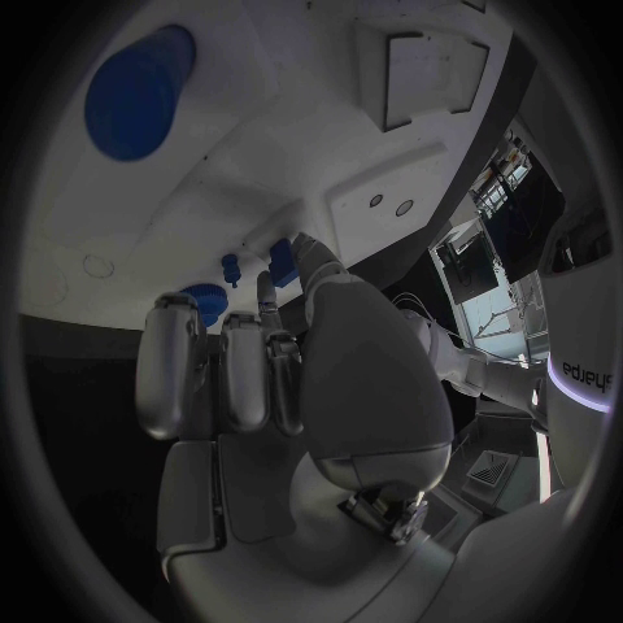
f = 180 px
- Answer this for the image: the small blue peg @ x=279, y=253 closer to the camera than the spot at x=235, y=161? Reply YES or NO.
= NO
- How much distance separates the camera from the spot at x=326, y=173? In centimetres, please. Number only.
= 10.1
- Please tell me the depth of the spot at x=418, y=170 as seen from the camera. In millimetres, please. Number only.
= 112
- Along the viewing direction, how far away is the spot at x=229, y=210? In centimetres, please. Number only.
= 9.6
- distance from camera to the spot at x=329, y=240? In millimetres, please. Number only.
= 170
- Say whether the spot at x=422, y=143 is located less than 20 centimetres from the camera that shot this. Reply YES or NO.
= YES
